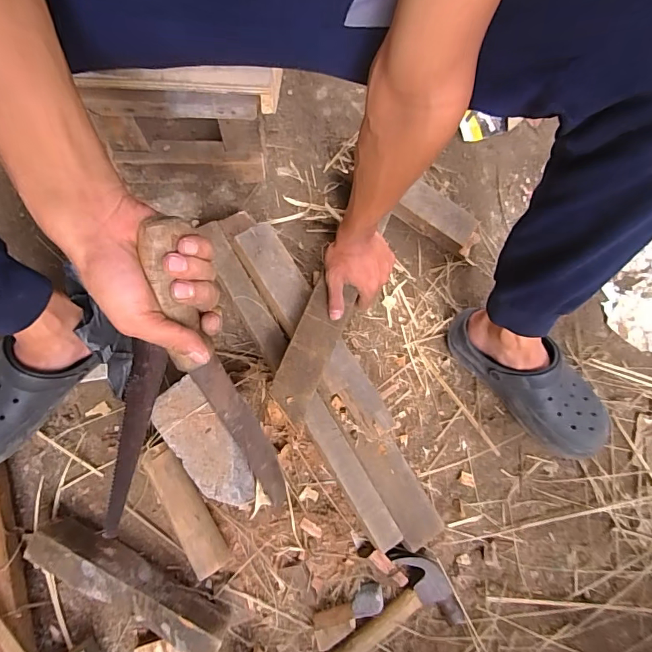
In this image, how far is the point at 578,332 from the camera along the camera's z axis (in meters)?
0.717

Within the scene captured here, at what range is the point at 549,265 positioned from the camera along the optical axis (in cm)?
44.7

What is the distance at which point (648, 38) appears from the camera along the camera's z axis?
26.3 centimetres

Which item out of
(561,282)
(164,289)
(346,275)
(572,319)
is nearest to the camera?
(164,289)

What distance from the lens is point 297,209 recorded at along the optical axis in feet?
2.401

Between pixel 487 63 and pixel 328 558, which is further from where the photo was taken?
pixel 328 558

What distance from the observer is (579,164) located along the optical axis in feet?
1.145

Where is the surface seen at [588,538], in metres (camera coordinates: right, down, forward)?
(0.392, 0.317, 0.639)

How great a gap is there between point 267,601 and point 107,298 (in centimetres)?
52.2

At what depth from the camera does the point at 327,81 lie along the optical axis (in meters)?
0.795

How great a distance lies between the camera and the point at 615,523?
2.104 ft

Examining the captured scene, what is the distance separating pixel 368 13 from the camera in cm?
33.4

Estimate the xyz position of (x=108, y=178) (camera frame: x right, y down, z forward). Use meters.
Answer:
(-0.148, -0.101, 0.292)

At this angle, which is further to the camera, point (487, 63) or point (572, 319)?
point (572, 319)

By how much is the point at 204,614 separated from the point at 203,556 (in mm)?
71

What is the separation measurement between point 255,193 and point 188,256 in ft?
1.553

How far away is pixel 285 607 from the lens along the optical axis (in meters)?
0.607

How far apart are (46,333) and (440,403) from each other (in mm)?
561

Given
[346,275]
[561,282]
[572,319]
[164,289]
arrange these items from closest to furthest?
[164,289] < [561,282] < [346,275] < [572,319]

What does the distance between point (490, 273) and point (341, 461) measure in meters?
0.412

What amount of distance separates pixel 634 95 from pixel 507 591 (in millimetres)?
636

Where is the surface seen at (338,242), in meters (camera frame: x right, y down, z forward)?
(0.017, -0.112, 0.578)

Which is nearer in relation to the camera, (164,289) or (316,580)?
(164,289)
